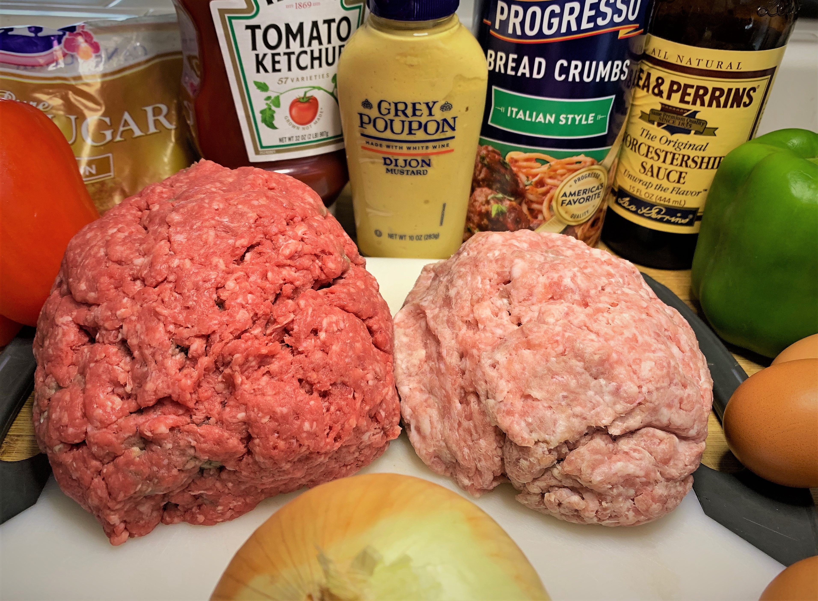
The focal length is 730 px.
farther one between the spot at pixel (360, 165) and the spot at pixel (106, 375): The spot at pixel (360, 165).
the ground beef seen at (211, 354) / the spot at pixel (469, 120) distance: 6.8 inches.
measured depth of the ground beef seen at (211, 354): 10.0 inches.
estimated 3D distance, the spot at pixel (360, 165) to the spot at pixel (106, 375): 6.6 inches.
